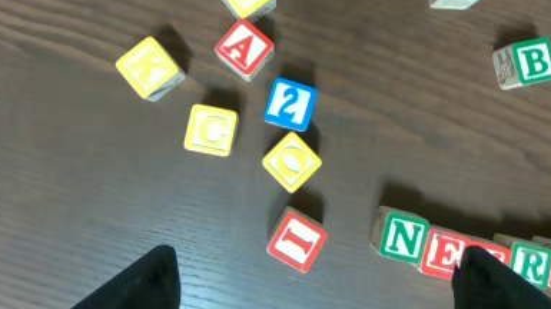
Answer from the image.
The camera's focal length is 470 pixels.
Looking at the image, how far left or right of the fingertips is the yellowish cube near (x=153, y=73)? A rough figure will do.
=> Left 104 millimeters
Quick one: lateral offset from the jaws to the yellow-faced block near (x=292, y=163)? A rough figure will do.
=> Left 14 millimeters
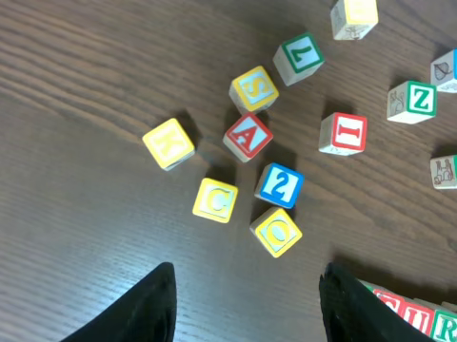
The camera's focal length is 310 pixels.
Looking at the image, how far left or right of the fingertips is the red-framed cube near (x=248, y=136)? A rough figure will do.
=> Right 3 millimeters
Quick one: lateral offset from the jaws to the yellowish cube near (x=166, y=141)? A rough figure will do.
=> Left 62 millimeters
